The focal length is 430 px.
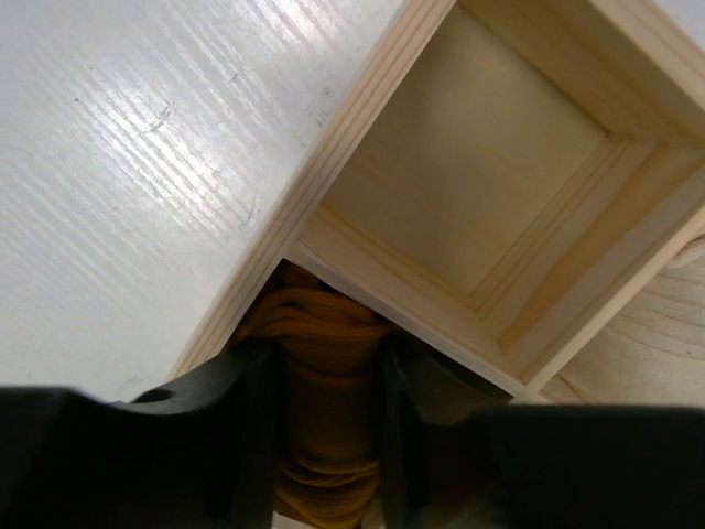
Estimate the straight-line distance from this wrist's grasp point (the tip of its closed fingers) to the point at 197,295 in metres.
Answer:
0.05

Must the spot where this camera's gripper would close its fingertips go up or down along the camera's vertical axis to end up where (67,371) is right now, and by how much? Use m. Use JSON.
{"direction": "down", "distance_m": 0.024}

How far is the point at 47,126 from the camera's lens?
134 mm

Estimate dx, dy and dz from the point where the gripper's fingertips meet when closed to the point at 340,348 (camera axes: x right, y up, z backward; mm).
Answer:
(3, -3, 40)

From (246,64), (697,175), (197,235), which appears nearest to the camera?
(697,175)

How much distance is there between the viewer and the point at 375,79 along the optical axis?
0.09m

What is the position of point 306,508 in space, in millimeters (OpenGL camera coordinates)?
(-12, -66, -117)

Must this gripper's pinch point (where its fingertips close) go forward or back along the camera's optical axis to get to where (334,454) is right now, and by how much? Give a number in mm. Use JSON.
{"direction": "back", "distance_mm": 34}

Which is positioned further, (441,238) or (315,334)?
(441,238)

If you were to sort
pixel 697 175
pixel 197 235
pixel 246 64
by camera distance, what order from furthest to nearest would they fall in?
pixel 197 235
pixel 246 64
pixel 697 175

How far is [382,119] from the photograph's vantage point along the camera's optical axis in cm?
13.3

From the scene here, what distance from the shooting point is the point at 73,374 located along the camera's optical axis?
0.558 ft

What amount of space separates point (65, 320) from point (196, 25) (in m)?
0.12

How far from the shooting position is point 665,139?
0.11m

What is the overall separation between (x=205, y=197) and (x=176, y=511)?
0.10 m

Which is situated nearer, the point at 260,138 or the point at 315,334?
the point at 315,334

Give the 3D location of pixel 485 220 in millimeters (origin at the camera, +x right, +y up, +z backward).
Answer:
(46, 16, -146)

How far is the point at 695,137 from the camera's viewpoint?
0.340 ft

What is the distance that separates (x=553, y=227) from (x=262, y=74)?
0.10 metres

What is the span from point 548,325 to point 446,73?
0.260ft

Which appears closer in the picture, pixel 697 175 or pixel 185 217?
pixel 697 175

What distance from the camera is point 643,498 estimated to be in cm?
3.0

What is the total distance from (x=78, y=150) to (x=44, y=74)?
0.02m

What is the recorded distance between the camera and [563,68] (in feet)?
0.39

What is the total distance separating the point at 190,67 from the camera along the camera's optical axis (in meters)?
0.13

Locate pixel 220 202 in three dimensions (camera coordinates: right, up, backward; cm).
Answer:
(-4.4, 2.2, -14.4)

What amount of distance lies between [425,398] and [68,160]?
0.442ft
